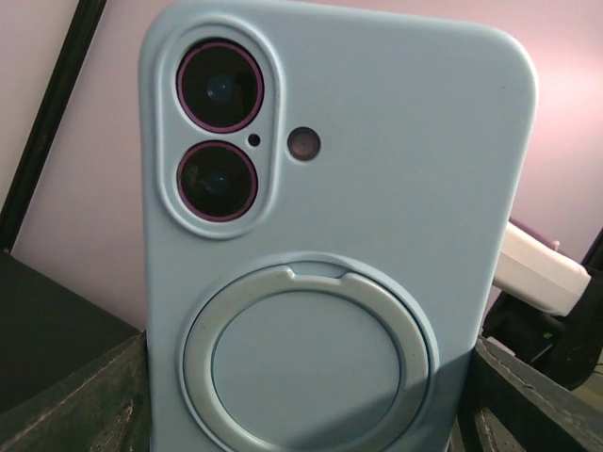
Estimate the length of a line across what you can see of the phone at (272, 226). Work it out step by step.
True size: about 7.8 cm
Endpoints: (145, 226), (504, 226)
Size in pixels = 504 - 145 = 359 px
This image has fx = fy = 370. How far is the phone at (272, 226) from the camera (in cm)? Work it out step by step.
Depth = focal length * true size / size in pixels = 370 * 7.8 / 359 = 8.0 cm
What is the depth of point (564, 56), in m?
0.599
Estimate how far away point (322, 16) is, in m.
0.069
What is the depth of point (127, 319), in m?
0.730
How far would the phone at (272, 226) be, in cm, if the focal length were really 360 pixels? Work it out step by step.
Depth = focal length * true size / size in pixels = 360 * 7.8 / 359 = 7.8 cm
